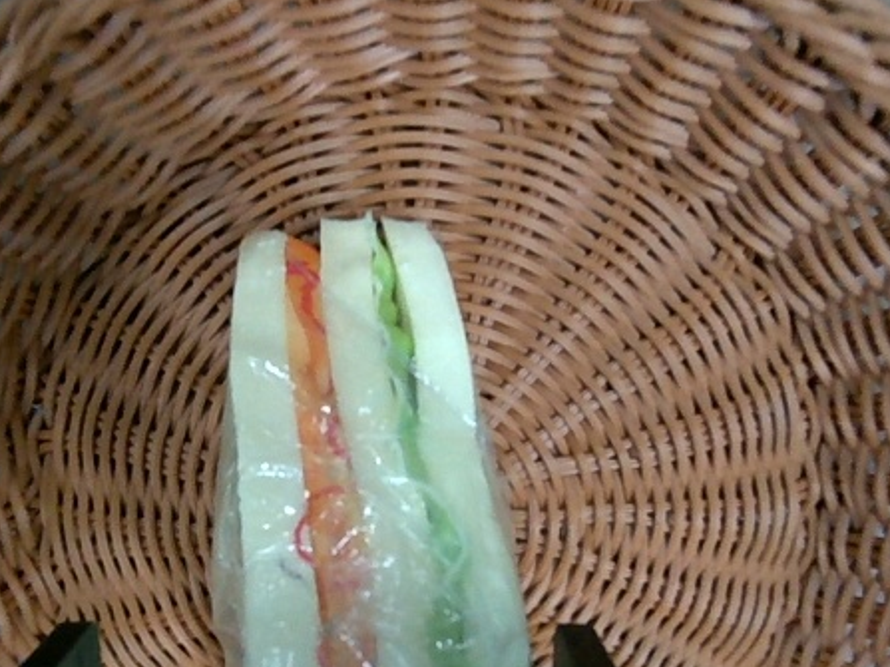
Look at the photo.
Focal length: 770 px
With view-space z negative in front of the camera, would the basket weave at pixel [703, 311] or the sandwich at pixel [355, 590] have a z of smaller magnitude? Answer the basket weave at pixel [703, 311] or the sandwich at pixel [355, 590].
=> the sandwich
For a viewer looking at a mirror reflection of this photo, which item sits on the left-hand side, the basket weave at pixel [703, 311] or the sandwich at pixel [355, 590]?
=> the basket weave
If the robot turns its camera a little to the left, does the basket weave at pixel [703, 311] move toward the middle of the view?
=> no
